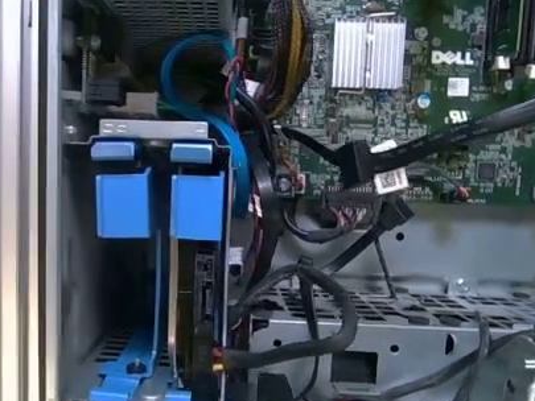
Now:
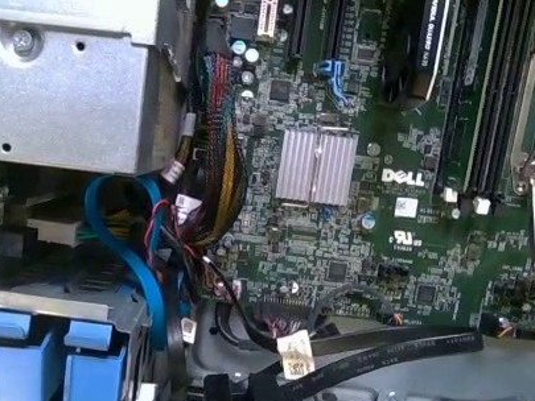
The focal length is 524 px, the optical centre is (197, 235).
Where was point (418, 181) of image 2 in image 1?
[467, 60]
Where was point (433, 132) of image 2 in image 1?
[478, 11]
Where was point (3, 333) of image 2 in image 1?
[112, 153]
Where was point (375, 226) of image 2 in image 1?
[430, 107]
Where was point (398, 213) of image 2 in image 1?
[450, 93]
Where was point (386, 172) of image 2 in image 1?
[435, 54]
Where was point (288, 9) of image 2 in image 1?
out of view
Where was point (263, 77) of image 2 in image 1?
out of view
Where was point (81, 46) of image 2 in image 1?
out of view
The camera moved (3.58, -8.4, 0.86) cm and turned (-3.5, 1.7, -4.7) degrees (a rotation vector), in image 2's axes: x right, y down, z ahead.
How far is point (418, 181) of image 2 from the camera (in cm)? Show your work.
Same point in image 1: (467, 60)
Lens distortion: small
With the camera's turn undone = (467, 60) rotated by (3.5, -1.7, 4.7) degrees = (468, 49)
Parallax in y = 49 - 181 = -132 px
Pixels from centre = 49 - 235 = -186 px
Depth = (focal length · move down - pixels from centre · move ahead) / parallax = (524 · (-8.4) - (-186) · 0.86) / (-132) = (-4401.6 - (-159.96)) / (-132) = -4241.64 / (-132) = 32.1 cm
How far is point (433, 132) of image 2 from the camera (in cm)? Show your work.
Same point in image 1: (478, 11)
Lens distortion: small
With the camera's turn undone = (478, 11) rotated by (3.5, -1.7, 4.7) degrees = (484, 0)
Parallax in y = 0 - 132 = -132 px
Pixels from centre = 0 - 235 = -235 px
Depth = (focal length · move down - pixels from centre · move ahead) / parallax = (524 · (-8.4) - (-235) · 0.86) / (-132) = (-4401.6 - (-202.1)) / (-132) = -4199.5 / (-132) = 31.8 cm
